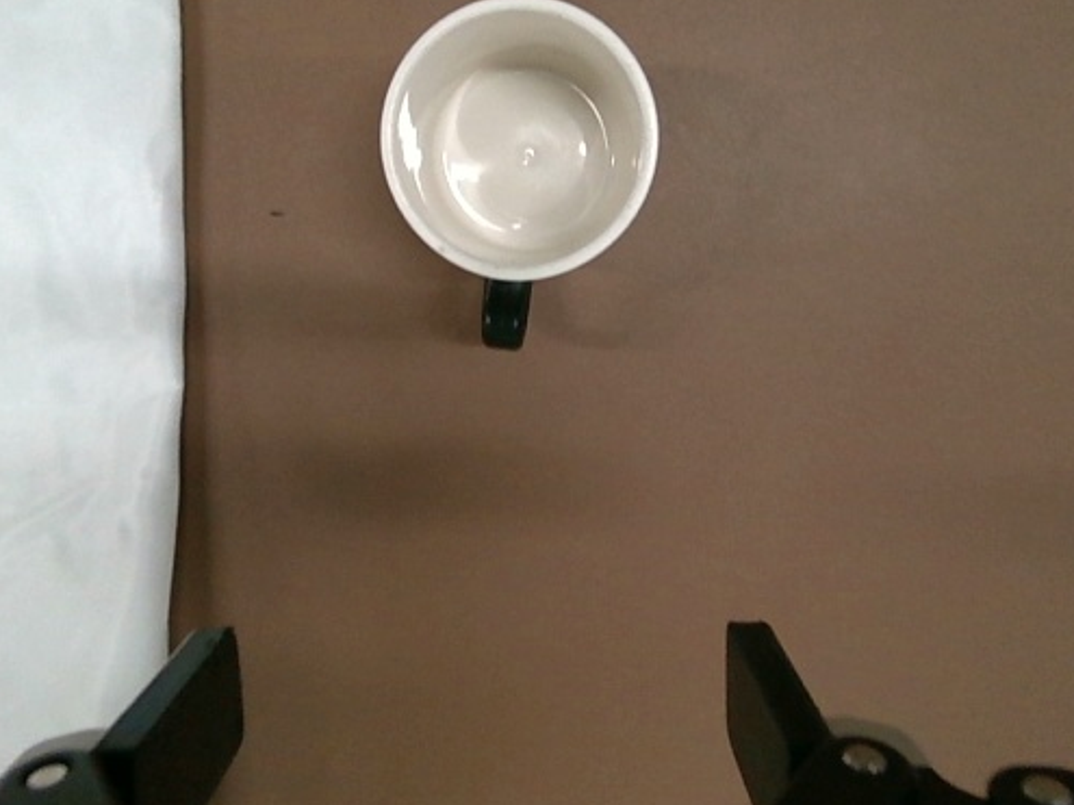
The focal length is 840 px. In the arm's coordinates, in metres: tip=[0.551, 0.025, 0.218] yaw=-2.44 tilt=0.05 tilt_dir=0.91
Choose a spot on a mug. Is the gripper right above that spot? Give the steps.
Mug: pixel (517, 124)
Going straight down, the gripper lands at: (533, 404)
Gap right in the image ≈ -0.005 m
Gap up in the image ≈ 0.124 m
Image right, in the arm's axes = (cos(yaw), sin(yaw)) = (cos(-2.44), sin(-2.44)) = (-0.764, -0.645)
Image up, in the arm's axes = (-sin(yaw), cos(yaw)) = (0.645, -0.764)
Move = gap right × image right + gap up × image up = -0.005 × (-0.764, -0.645) + 0.124 × (0.645, -0.764) = (0.084, -0.092) m
Goal = tip + move = (0.551, 0.025) + (0.084, -0.092) = (0.635, -0.067) m
Distance to move = √(0.084² + (-0.092)²) = 0.125 m
Lined up (within 0.02 m)? 0.125 ≥ 0.02, so no
